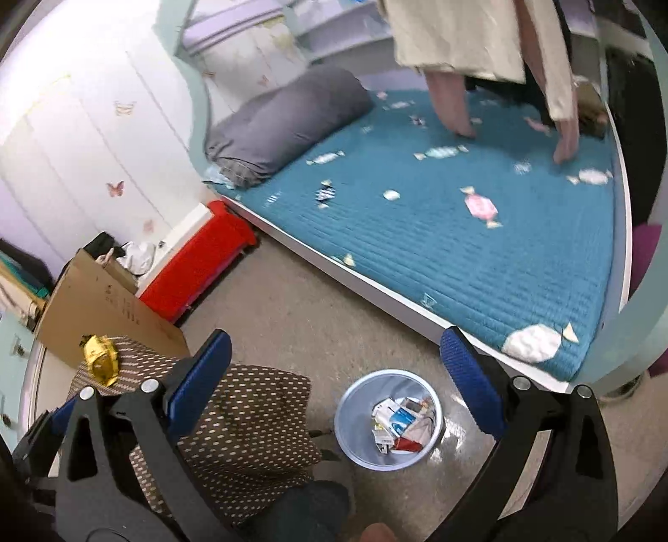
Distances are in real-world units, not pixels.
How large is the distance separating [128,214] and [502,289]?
1.869 meters

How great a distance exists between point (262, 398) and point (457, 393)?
24.65 inches

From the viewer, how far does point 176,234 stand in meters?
1.375

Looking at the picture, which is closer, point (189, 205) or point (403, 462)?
point (403, 462)

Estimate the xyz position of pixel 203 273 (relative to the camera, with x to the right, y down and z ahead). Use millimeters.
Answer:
(-772, 21, 1407)

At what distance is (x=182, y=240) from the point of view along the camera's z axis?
4.286 ft

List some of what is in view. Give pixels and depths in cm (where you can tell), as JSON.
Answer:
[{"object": "red box", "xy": [200, 263], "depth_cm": 137.3}, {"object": "rolled grey quilt", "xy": [284, 119], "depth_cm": 105.6}, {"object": "teal candy-print mattress", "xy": [482, 233], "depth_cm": 48.3}, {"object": "grey waste bin", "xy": [350, 414], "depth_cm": 60.4}, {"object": "crumpled gold foil wrapper", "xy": [101, 358]}, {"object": "cardboard box", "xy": [103, 305]}]

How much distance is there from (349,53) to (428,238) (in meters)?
1.553

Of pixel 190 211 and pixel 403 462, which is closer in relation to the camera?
pixel 403 462

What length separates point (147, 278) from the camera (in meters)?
1.224

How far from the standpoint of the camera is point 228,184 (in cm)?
131.7

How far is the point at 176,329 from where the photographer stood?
1.361 m

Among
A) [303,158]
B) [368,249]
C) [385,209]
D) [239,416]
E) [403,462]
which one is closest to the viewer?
[239,416]

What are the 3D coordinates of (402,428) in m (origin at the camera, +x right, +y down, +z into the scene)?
(0.192, 0.450, 0.622)

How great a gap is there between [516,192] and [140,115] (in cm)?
187.4

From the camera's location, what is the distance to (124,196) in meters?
1.189

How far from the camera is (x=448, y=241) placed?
1.684 ft

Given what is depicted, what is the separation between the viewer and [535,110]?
0.665 metres
